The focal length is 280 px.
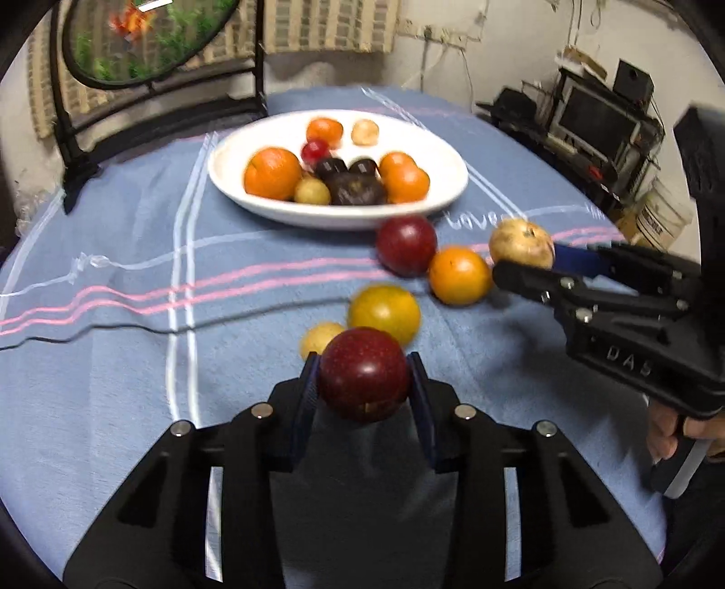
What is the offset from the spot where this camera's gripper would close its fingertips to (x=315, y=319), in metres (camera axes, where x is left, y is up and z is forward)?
(0.027, 0.016, 0.030)

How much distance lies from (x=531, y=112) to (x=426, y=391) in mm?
1309

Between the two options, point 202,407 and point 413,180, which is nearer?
point 202,407

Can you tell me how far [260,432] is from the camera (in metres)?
0.07

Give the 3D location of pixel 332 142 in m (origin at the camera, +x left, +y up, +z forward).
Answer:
(0.033, 0.163, 0.280)

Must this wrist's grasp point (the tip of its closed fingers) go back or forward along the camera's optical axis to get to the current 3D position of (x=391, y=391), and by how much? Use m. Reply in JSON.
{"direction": "back", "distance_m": 0.036}

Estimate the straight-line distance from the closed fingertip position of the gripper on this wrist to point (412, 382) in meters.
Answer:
0.04

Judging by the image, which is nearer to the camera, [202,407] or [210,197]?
[202,407]

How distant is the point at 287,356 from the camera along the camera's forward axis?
144 mm

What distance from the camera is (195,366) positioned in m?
0.13

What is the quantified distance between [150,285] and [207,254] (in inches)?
2.02

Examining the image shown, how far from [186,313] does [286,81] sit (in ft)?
3.35

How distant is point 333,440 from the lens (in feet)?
0.39

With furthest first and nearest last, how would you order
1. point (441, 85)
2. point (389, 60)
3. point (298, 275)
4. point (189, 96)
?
1. point (441, 85)
2. point (389, 60)
3. point (189, 96)
4. point (298, 275)

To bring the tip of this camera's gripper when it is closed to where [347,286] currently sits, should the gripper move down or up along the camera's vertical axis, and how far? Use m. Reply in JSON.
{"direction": "up", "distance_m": 0.036}

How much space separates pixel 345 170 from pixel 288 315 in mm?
142

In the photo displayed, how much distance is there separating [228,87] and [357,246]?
3.245 feet

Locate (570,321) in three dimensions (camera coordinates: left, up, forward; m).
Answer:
(-0.079, -0.013, 0.083)

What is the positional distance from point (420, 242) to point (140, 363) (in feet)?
0.62

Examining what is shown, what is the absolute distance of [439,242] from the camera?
0.696ft

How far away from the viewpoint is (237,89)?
0.75 meters

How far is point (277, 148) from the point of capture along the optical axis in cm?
17.4

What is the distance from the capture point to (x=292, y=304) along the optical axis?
16.5cm

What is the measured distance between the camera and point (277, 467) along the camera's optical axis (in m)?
0.06

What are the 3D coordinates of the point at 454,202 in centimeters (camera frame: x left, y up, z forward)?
(-8.9, 8.3, 25.1)

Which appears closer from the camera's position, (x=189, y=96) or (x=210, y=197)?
(x=210, y=197)

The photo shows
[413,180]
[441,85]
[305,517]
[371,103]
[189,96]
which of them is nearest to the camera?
[305,517]
